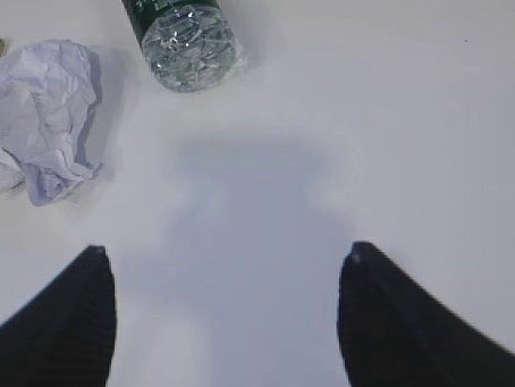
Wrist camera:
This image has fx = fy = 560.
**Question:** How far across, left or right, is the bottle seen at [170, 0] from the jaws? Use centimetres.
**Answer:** 2.7 cm left.

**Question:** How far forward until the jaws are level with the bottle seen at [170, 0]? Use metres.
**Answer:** 0.254 m.

